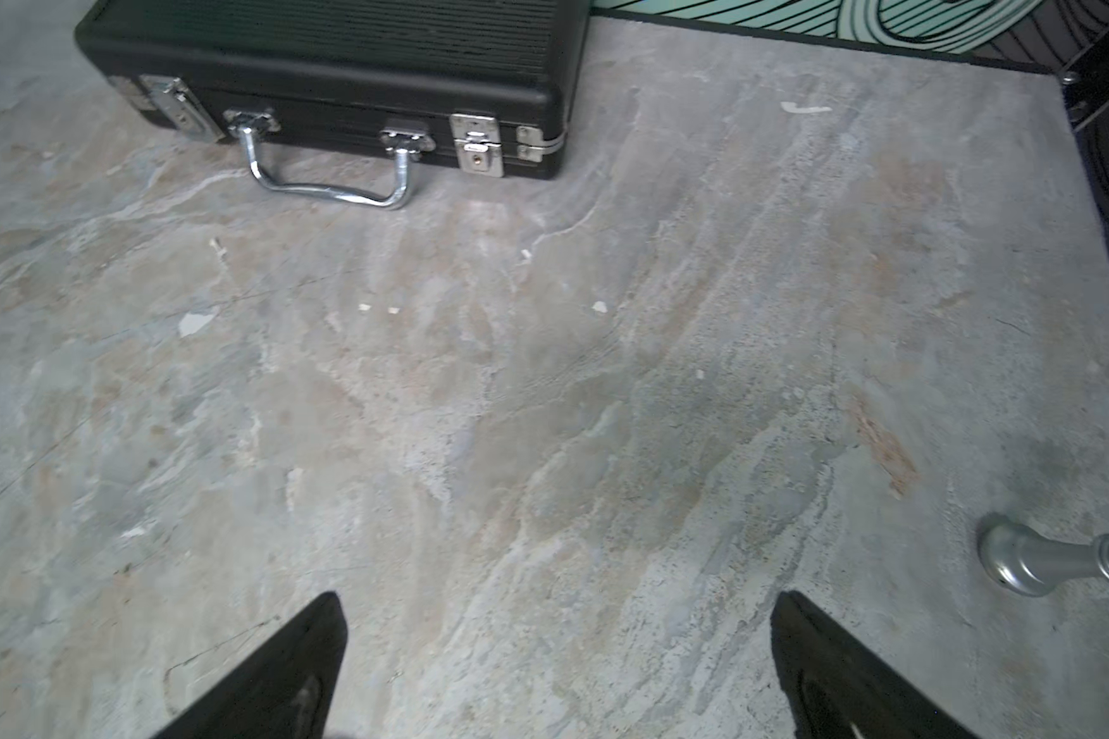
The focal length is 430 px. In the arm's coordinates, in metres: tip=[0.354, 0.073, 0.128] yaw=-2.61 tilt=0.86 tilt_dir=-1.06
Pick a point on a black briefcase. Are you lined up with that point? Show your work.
Black briefcase: pixel (336, 58)
Where the gripper would land if it went straight down: (543, 591)
Error right in the picture ≈ -0.125 m
Error up in the picture ≈ 0.263 m
Picture right, in the arm's axes = (cos(yaw), sin(yaw)) = (cos(-2.61), sin(-2.61)) = (-0.862, -0.507)
Picture up, in the arm's axes = (-sin(yaw), cos(yaw)) = (0.507, -0.862)
Move = error right × picture right + error up × picture up = -0.125 × (-0.862, -0.507) + 0.263 × (0.507, -0.862) = (0.241, -0.163) m
New position = tip + move = (0.354, 0.073) + (0.241, -0.163) = (0.595, -0.090) m
Length of the move = √(0.241² + (-0.163)²) = 0.291 m
Lined up (within 0.02 m)? 0.291 ≥ 0.02, so no
